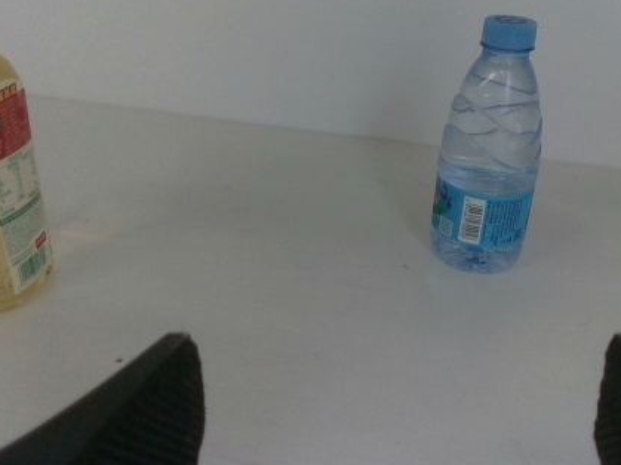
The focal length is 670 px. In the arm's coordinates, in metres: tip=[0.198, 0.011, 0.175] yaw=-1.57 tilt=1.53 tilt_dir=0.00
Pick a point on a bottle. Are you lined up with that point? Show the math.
Bottle: pixel (491, 148)
Going straight down, the gripper lands: below the image
Error right in the image ≈ 0.072 m
Error up in the image ≈ 0.301 m
Image right, in the arm's axes = (cos(yaw), sin(yaw)) = (cos(-1.57), sin(-1.57)) = (0.001, -1.000)
Image up, in the arm's axes = (-sin(yaw), cos(yaw)) = (1.000, 0.001)
Move = error right × image right + error up × image up = 0.072 × (0.001, -1.000) + 0.301 × (1.000, 0.001) = (0.301, -0.072) m
Goal = tip + move = (0.198, 0.011) + (0.301, -0.072) = (0.499, -0.061) m
Length of the move = √(0.301² + (-0.072)²) = 0.309 m
Lined up (within 0.02 m)? 0.309 ≥ 0.02, so no
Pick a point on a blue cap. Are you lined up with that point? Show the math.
Blue cap: pixel (507, 30)
Going straight down, the gripper lands: below the image
Error right in the image ≈ 0.071 m
Error up in the image ≈ 0.292 m
Image right, in the arm's axes = (cos(yaw), sin(yaw)) = (cos(-1.57), sin(-1.57)) = (0.001, -1.000)
Image up, in the arm's axes = (-sin(yaw), cos(yaw)) = (1.000, 0.001)
Move = error right × image right + error up × image up = 0.071 × (0.001, -1.000) + 0.292 × (1.000, 0.001) = (0.292, -0.071) m
Goal = tip + move = (0.198, 0.011) + (0.292, -0.071) = (0.490, -0.060) m
Length of the move = √(0.292² + (-0.071)²) = 0.301 m
Lined up (within 0.02 m)? 0.301 ≥ 0.02, so no
